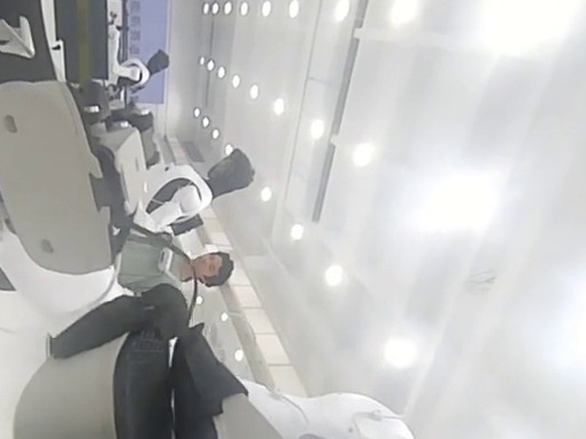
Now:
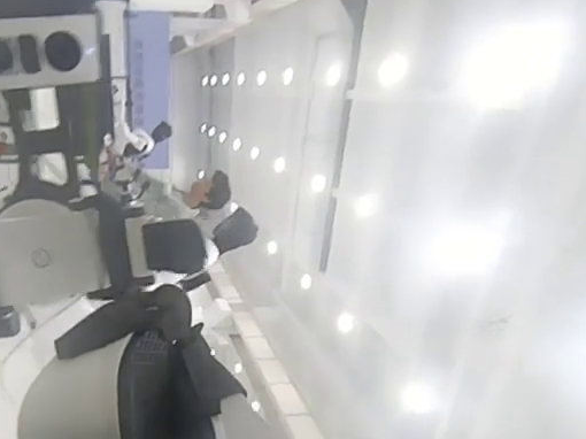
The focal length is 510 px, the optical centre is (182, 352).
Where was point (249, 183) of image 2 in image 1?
[247, 124]
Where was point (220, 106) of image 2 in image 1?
[220, 37]
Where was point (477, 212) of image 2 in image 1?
[476, 167]
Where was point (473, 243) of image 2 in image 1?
[469, 199]
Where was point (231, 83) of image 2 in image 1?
[234, 12]
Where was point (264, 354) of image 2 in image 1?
[251, 303]
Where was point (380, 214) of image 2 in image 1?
[378, 164]
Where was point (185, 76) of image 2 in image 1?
[185, 1]
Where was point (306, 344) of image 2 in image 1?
[293, 295]
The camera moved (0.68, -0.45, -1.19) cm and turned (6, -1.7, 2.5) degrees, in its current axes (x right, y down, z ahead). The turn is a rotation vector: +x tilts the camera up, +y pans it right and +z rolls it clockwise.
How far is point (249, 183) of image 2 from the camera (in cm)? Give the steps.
Match in image 1: (247, 124)
Lens distortion: small
Without the rotation = (247, 124) rotated by (-6, 1.7, -2.5) degrees = (251, 182)
Parallax in x = 251 − 249 = 2 px, too small to triangulate
Estimated depth ≈ 776.5 cm
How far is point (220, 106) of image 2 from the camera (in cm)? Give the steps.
Match in image 1: (220, 37)
Lens distortion: small
Without the rotation = (220, 37) rotated by (-6, 1.7, -2.5) degrees = (221, 104)
Parallax in y = 104 − 106 = -2 px, too small to triangulate
Estimated depth ≈ 751.9 cm
